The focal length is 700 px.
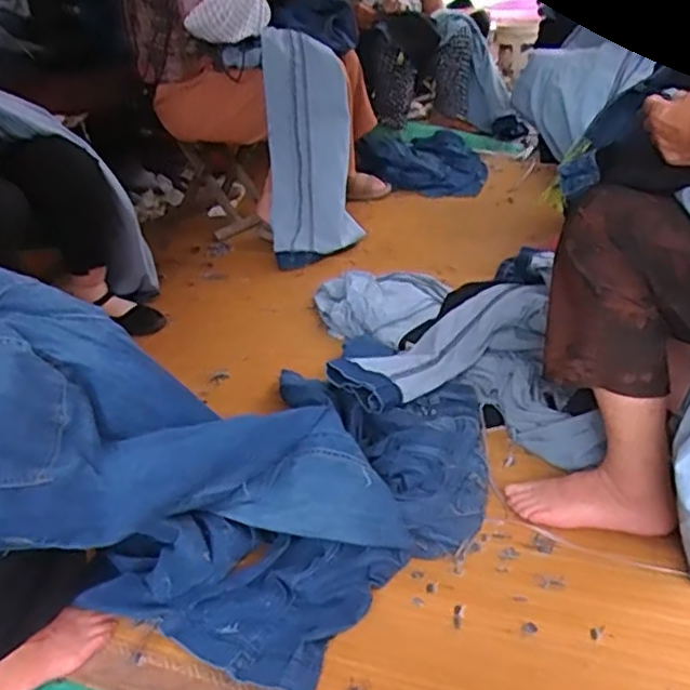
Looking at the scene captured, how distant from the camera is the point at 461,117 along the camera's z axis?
252.0cm

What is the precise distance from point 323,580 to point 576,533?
0.345 metres

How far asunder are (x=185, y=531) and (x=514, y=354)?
67.3 cm

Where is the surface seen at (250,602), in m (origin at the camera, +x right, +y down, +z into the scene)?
(-0.116, 0.315, 0.857)

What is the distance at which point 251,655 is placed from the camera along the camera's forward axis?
806mm

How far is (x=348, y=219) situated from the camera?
1742 mm

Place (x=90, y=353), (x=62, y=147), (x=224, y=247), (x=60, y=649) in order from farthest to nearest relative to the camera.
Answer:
(x=224, y=247) → (x=62, y=147) → (x=60, y=649) → (x=90, y=353)

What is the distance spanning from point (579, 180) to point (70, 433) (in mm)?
694

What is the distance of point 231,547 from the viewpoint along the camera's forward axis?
858mm

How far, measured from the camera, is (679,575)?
85.2cm

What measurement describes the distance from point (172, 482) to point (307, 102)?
1.218m

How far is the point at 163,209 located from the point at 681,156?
1.656 meters

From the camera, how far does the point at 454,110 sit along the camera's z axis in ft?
8.302

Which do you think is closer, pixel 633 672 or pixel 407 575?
pixel 633 672

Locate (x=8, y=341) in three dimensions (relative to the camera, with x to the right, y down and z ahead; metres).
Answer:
(-0.329, -0.004, 0.685)

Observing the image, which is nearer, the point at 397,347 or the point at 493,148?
the point at 397,347

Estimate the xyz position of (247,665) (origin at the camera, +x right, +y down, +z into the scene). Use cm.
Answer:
(-11.2, 36.5, 79.9)

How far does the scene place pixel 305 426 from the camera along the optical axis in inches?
36.05

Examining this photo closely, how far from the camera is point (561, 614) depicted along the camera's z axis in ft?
2.721

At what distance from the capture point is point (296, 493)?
877 millimetres

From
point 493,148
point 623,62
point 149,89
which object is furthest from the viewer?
point 493,148

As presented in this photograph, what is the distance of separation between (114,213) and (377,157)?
1039 millimetres

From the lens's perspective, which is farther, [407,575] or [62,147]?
[62,147]
